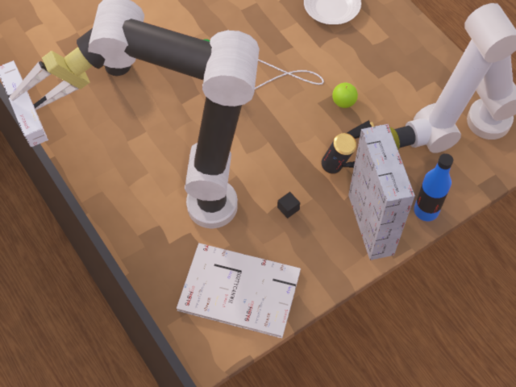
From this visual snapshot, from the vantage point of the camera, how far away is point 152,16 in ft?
7.13

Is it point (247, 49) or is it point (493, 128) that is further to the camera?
point (493, 128)

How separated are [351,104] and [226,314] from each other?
2.066 feet

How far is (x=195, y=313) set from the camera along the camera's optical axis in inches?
68.71

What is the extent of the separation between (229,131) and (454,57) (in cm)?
83.3

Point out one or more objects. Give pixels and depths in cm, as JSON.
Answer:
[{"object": "block", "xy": [289, 205], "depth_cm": 184.8}, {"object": "book", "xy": [239, 290], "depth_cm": 177.0}]

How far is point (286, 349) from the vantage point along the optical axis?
2.58 metres

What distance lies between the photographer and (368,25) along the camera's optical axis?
215.4 centimetres

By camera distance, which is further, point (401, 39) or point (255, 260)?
point (401, 39)

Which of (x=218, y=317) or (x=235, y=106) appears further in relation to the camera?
(x=218, y=317)

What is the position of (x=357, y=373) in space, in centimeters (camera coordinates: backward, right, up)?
(-254.5, 31.9, -57.7)

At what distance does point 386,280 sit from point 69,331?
1072 millimetres

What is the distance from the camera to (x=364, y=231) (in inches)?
71.64

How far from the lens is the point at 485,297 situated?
2.67 metres

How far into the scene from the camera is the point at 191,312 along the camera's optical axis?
5.731ft

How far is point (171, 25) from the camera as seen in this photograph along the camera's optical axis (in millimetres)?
2158

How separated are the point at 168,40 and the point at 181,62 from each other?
1.97 inches

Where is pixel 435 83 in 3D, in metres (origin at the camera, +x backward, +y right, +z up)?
(-2.059, 0.461, 0.285)
